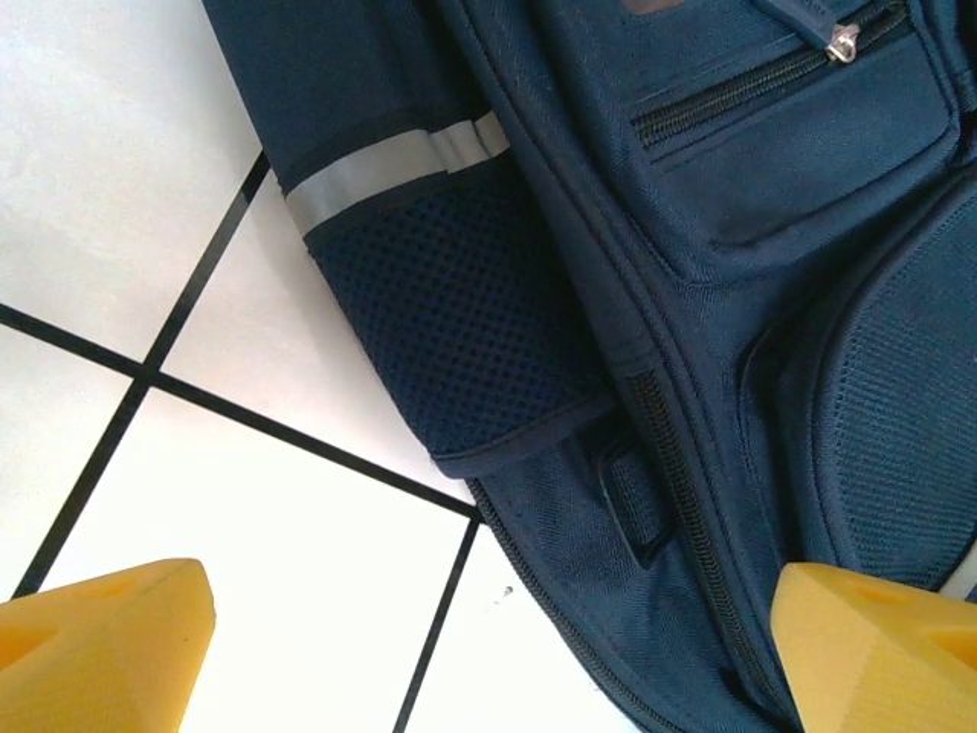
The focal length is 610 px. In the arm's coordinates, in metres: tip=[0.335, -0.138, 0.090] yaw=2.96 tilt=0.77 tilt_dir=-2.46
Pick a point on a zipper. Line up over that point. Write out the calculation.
Zipper: pixel (713, 98)
Spot straight below the gripper: (329, 522)
Error right in the image ≈ 0.073 m
Error up in the image ≈ 0.108 m
Image right, in the arm's axes = (cos(yaw), sin(yaw)) = (cos(2.96), sin(2.96)) = (-0.984, 0.181)
Image up, in the arm's axes = (-sin(yaw), cos(yaw)) = (-0.181, -0.984)
Move = error right · image right + error up · image up = 0.073 · (-0.984, 0.181) + 0.108 · (-0.181, -0.984) = (-0.091, -0.093) m
Target = tip + move = (0.335, -0.138) + (-0.091, -0.093) = (0.244, -0.231) m
Distance to move = √((-0.091)² + (-0.093)²) = 0.130 m
Lined up to begin with (within 0.02 m)? 0.130 ≥ 0.02, so no
